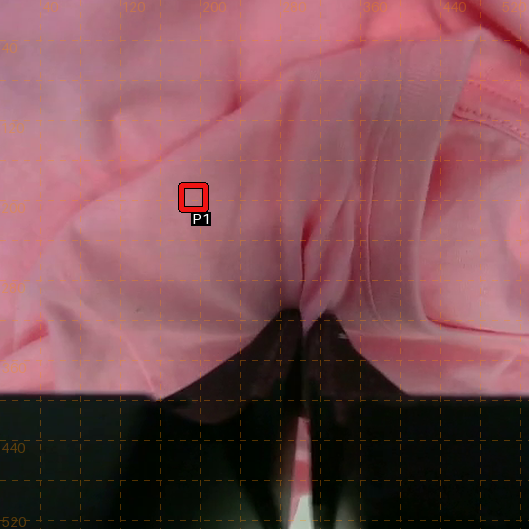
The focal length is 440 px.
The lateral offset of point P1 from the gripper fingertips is three centimetres to the left.
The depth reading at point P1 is twelve centimetres.
